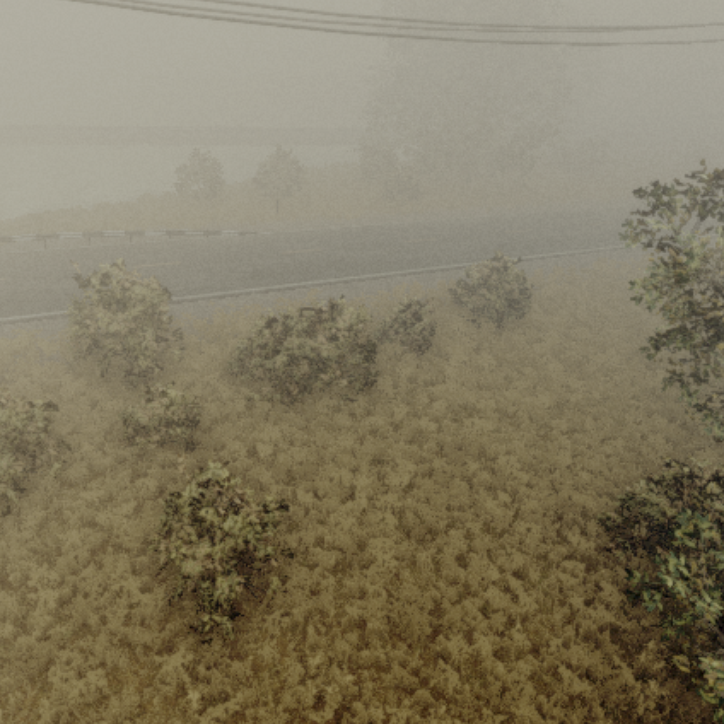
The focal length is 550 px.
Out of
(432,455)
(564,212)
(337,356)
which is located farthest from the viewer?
(564,212)

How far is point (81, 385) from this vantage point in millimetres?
16671

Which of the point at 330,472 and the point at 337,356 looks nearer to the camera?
the point at 330,472

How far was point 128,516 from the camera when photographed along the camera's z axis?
12932mm

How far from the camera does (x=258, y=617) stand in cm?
1115

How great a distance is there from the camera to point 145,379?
17.1 meters

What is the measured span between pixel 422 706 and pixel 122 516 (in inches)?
301

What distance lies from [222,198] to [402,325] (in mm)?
21390

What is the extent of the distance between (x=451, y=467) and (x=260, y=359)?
647 centimetres

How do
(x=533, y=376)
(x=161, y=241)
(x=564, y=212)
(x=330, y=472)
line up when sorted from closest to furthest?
1. (x=330, y=472)
2. (x=533, y=376)
3. (x=161, y=241)
4. (x=564, y=212)

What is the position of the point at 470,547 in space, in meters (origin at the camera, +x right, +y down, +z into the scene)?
(2.58, 4.46, 13.61)

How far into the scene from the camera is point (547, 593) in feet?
41.9

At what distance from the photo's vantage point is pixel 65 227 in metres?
27.8

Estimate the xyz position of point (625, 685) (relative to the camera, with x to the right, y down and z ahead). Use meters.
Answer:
(5.07, 6.25, 11.18)

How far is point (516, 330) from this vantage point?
23140mm

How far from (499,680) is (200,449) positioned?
8.75 metres

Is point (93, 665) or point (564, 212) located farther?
point (564, 212)

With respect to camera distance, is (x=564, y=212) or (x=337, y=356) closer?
(x=337, y=356)

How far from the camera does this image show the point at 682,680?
37.3 feet
